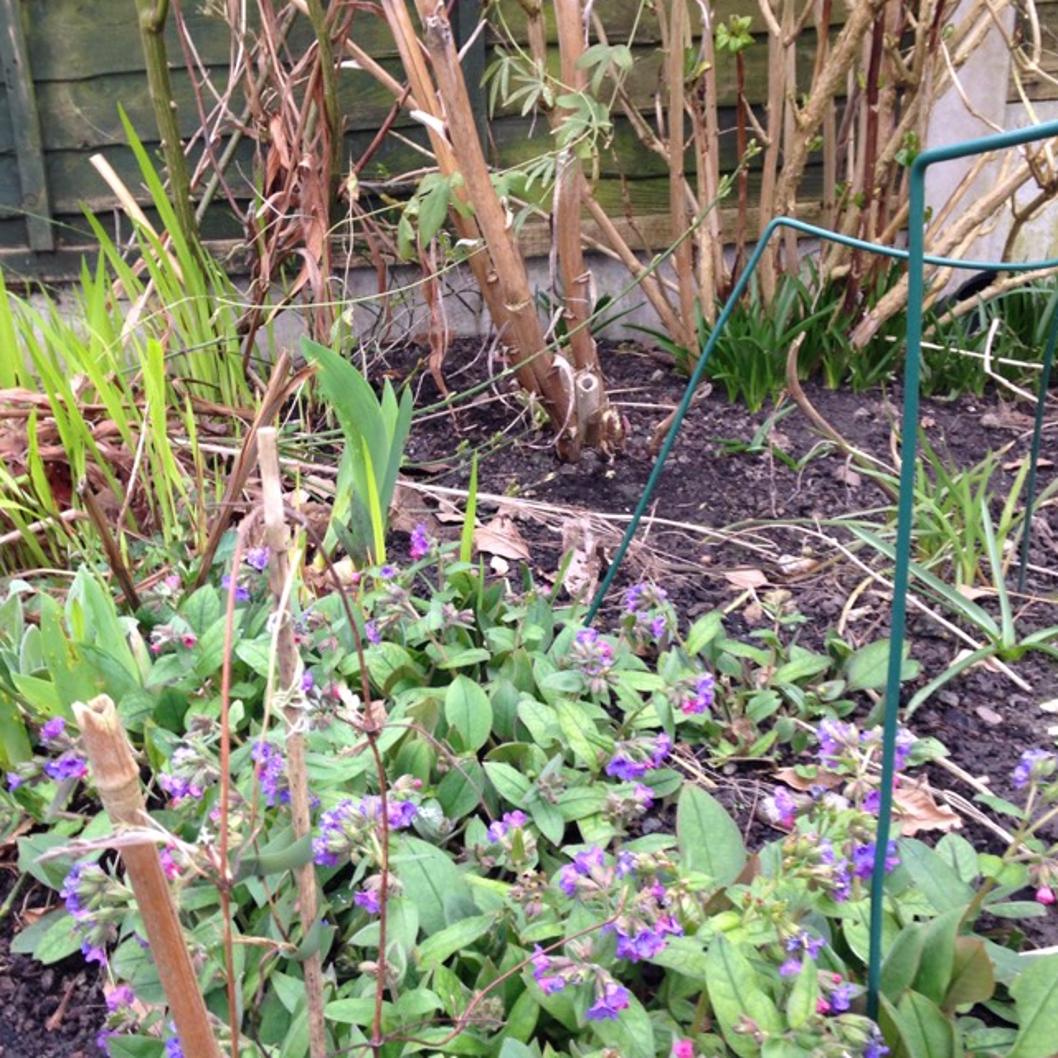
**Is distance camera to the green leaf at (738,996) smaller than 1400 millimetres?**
yes

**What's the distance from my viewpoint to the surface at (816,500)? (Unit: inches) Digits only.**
57.9

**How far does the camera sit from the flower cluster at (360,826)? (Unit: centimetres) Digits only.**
87.6

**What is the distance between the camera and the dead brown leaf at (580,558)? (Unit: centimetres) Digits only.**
130.4

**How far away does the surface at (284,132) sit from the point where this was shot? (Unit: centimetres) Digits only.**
156.4

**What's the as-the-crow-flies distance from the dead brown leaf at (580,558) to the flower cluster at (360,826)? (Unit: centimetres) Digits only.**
48.1

